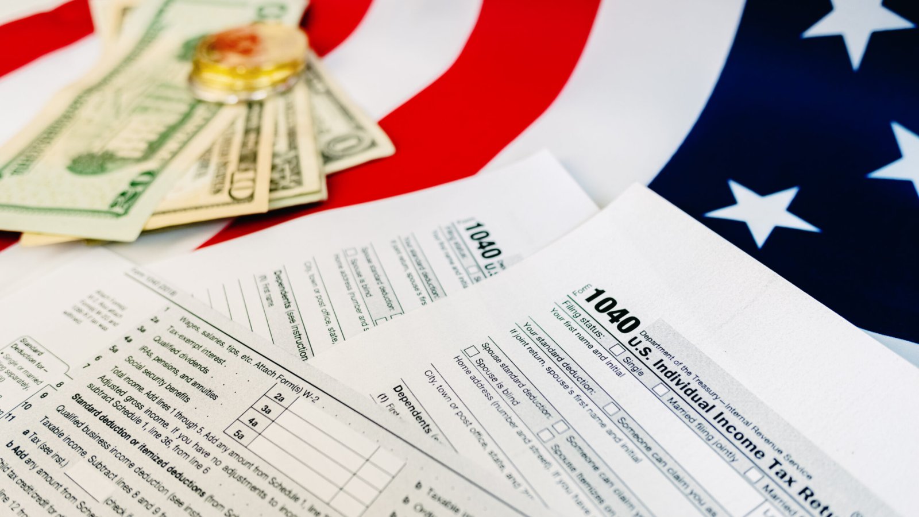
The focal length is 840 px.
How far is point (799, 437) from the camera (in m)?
0.250
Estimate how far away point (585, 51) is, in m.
0.409
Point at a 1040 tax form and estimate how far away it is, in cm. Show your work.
Pixel: (383, 255)
Edges: (196, 295), (589, 200)
Apparent span = sqrt((589 - 196)**2 + (295 - 200)**2) = 404 px
Actual span ~ 15.5 cm
Distance from the camera = focal length * actual span / apparent span = 840 * 15.5 / 404 = 32.2 cm
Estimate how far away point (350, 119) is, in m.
0.401
